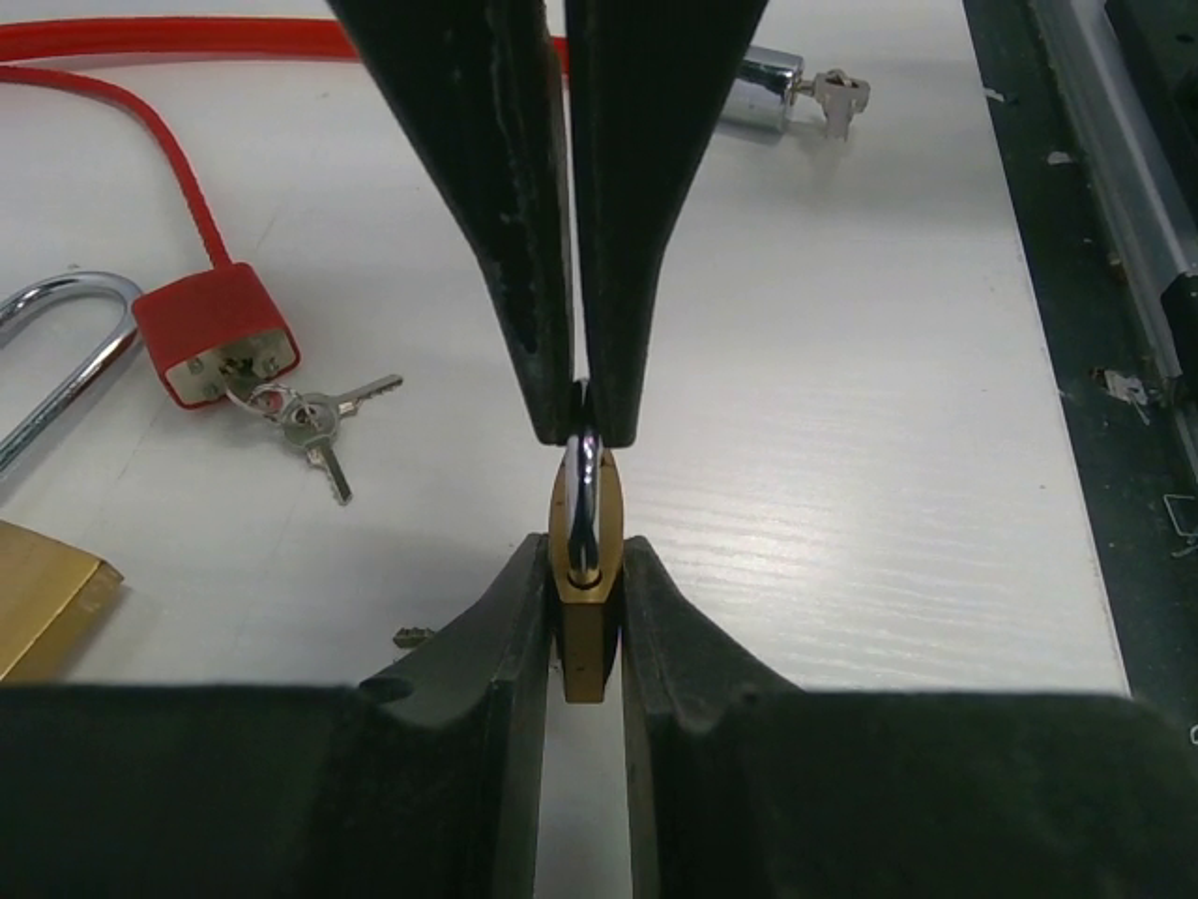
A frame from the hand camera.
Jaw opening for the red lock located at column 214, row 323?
1.3in
